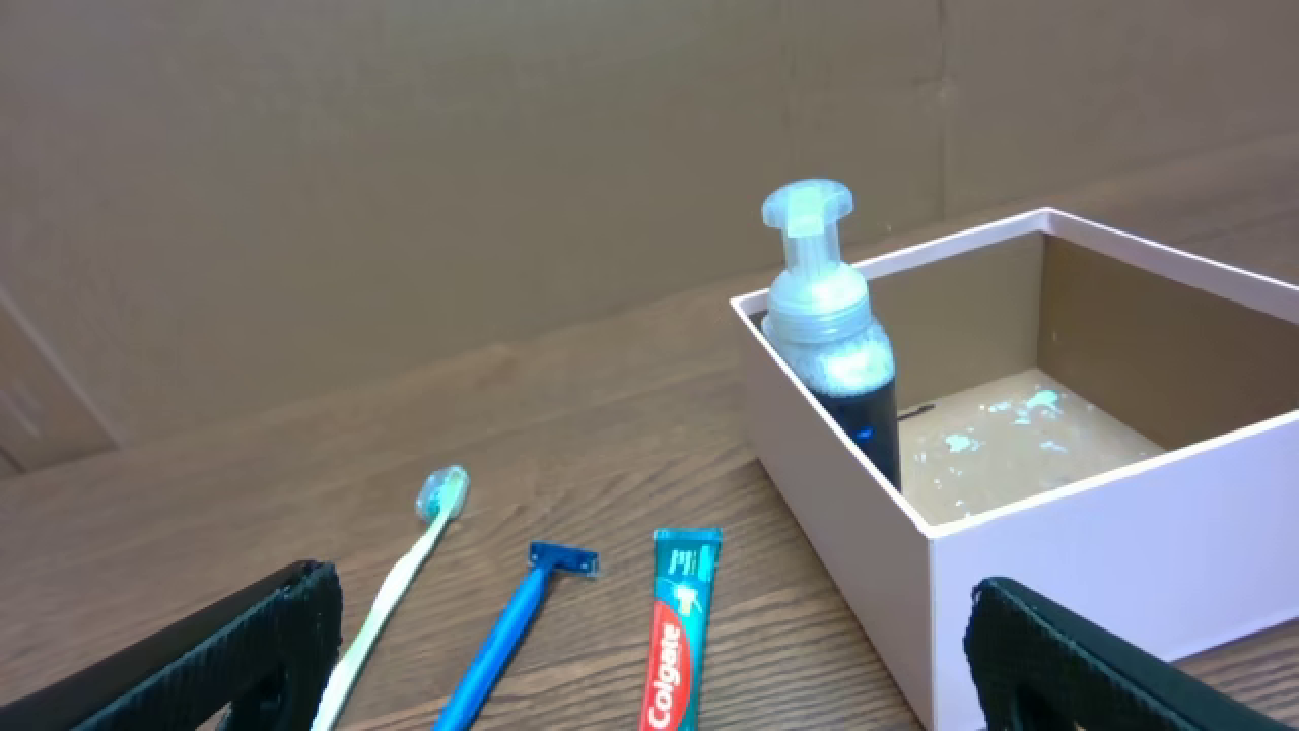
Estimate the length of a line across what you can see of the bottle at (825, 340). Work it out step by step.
Actual size ~ 4.4 cm
Edges: (779, 353), (881, 326)
Size in pixels = sqrt((881 - 779)**2 + (353 - 326)**2) = 106 px
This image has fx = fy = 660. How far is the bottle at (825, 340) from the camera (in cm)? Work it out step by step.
Depth = focal length * actual size / size in pixels = 660 * 4.4 / 106 = 27.4 cm
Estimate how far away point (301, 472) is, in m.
0.499
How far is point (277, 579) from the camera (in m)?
0.084
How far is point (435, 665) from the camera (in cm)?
31.5
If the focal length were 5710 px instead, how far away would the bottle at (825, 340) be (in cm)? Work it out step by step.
Depth = focal length * actual size / size in pixels = 5710 * 4.4 / 106 = 237.0 cm
